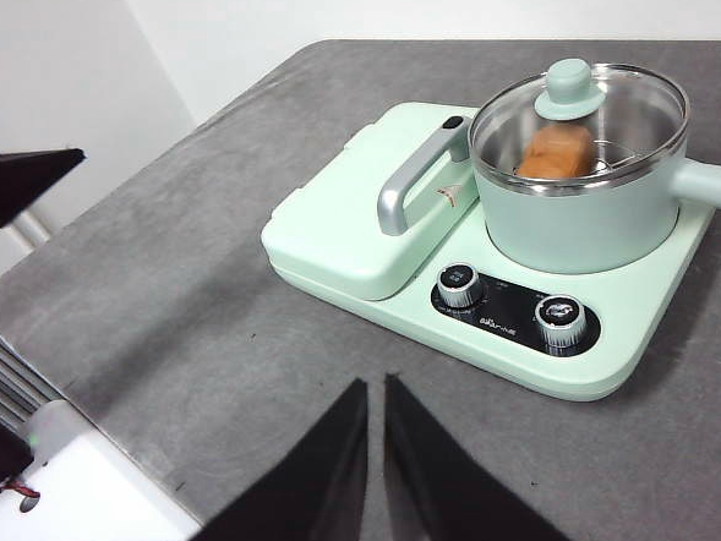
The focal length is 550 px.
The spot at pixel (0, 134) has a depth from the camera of 53.5 in.
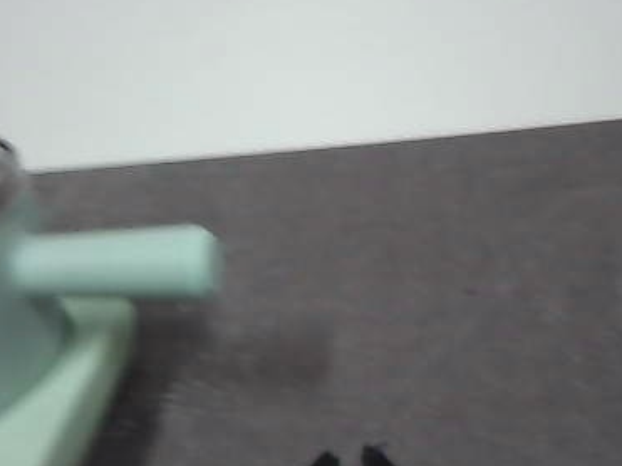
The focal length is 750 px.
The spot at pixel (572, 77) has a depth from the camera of 27.8 in.
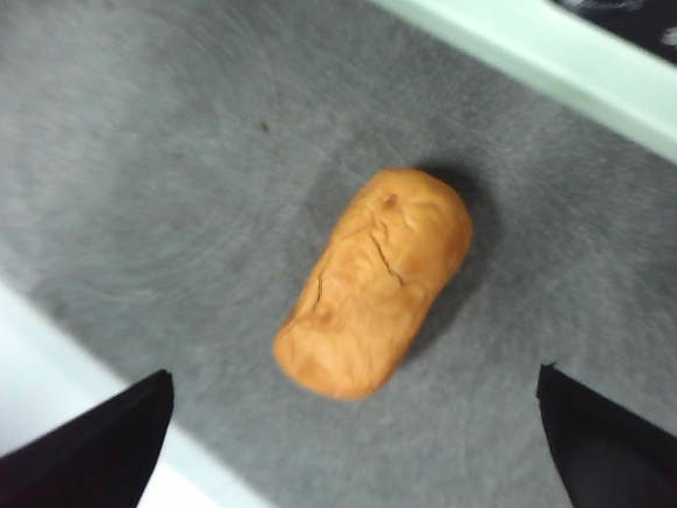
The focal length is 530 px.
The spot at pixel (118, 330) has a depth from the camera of 10.6 in.
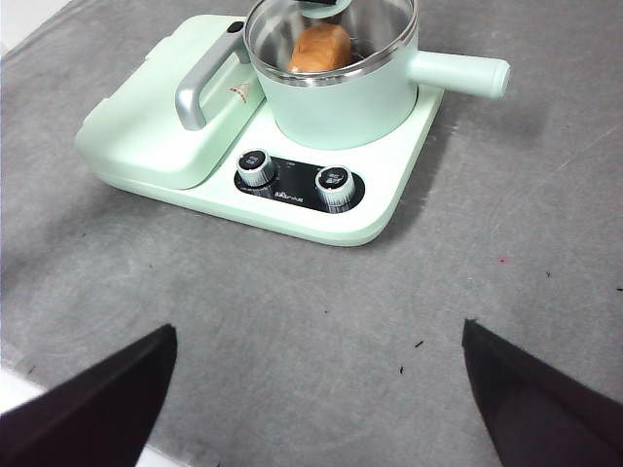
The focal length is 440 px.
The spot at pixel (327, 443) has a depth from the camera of 13.0 in.
